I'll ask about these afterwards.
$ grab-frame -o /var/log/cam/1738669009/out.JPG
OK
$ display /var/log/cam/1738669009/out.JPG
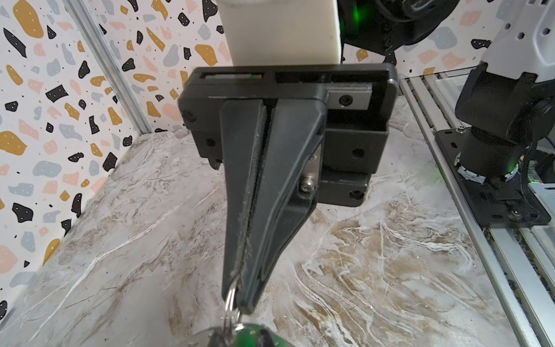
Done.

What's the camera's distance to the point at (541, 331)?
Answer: Maybe 29.1 centimetres.
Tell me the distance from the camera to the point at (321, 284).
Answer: Approximately 35.0 centimetres.
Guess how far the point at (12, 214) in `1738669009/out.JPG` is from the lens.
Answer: 42.7 centimetres from the camera.
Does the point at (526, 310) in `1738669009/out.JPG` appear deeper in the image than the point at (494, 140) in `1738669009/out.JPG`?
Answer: Nope
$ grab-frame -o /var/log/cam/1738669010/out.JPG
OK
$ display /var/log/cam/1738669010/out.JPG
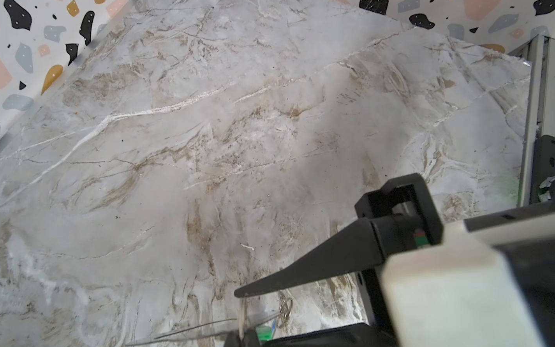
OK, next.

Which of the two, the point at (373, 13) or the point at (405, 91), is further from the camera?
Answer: It's the point at (373, 13).
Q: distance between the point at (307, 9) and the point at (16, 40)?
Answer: It comes to 49.7 centimetres.
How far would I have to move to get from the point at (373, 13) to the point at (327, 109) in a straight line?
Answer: Estimated: 24.0 centimetres.
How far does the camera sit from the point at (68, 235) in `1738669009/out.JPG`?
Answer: Around 50.1 centimetres.
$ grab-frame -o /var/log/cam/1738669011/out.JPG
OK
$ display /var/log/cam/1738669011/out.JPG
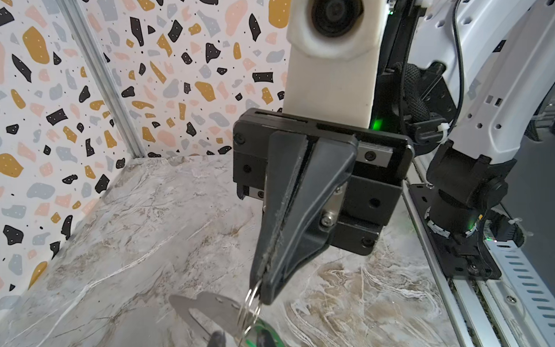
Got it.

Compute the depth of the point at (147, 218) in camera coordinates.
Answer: The camera is 55.8 centimetres from the point at (147, 218).
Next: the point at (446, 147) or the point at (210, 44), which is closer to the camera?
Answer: The point at (446, 147), it seems.
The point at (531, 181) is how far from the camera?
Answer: 57.7 centimetres from the camera.
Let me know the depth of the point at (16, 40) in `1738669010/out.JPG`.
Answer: Its depth is about 35.8 centimetres.
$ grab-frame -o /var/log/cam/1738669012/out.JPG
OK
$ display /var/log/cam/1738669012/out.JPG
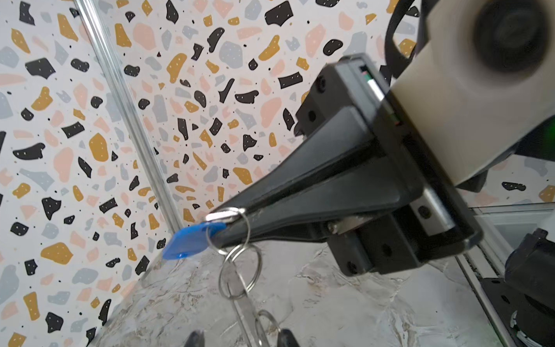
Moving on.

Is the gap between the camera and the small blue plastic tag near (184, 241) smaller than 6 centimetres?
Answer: Nope
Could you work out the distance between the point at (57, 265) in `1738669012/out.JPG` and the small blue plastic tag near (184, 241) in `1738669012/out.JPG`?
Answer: It's about 56.7 centimetres.
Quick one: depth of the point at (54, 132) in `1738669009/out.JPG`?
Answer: It's about 52.8 centimetres away.
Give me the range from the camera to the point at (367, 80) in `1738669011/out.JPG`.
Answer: It's 14.1 centimetres away.
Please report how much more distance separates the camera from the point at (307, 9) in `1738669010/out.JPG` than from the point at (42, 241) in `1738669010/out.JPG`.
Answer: Around 25.2 centimetres, I think.
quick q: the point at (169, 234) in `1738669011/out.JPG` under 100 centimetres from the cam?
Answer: Yep
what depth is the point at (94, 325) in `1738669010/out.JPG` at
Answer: The point at (94, 325) in `1738669010/out.JPG` sits about 26.5 centimetres away.
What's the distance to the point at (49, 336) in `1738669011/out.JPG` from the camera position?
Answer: 35.8 centimetres.
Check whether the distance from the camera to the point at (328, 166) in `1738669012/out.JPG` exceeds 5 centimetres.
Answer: Yep
